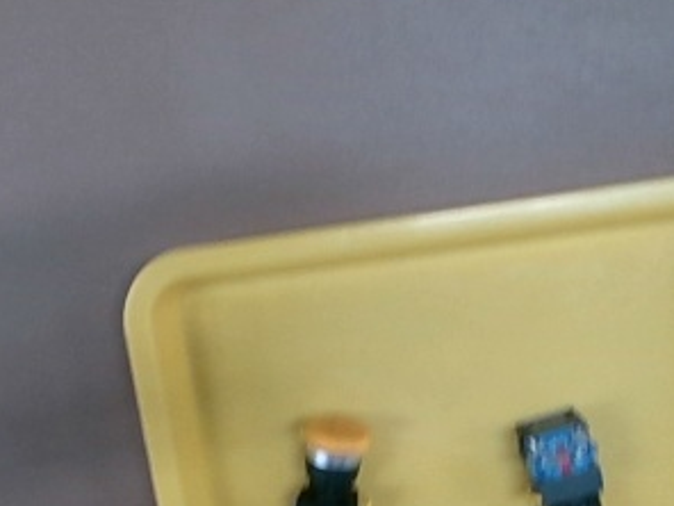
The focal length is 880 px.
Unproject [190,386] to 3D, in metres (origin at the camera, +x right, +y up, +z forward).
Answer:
(-0.081, -0.073, 0.478)

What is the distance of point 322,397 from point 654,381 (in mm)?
176

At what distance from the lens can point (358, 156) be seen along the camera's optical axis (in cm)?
46.2

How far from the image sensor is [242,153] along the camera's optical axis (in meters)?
0.46

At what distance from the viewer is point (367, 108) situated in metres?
0.46

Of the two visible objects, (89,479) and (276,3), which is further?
(89,479)

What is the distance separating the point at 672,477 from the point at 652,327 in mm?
85

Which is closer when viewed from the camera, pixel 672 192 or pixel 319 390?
pixel 672 192

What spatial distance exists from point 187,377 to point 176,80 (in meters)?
0.16

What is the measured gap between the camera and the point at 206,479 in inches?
19.07

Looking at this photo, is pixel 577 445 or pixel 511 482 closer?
pixel 577 445

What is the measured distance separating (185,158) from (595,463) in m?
0.26

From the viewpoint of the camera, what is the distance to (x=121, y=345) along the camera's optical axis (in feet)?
1.57

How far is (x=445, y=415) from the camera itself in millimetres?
481

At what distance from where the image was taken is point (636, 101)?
1.496ft

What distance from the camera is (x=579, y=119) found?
458mm

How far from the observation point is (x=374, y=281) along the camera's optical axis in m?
0.47

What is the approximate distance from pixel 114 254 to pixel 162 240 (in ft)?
0.09

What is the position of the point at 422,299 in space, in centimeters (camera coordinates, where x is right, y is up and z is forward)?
(4.5, -2.5, 47.2)

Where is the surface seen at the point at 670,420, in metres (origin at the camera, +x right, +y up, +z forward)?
(0.177, -0.090, 0.478)

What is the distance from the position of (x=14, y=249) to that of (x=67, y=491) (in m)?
0.14
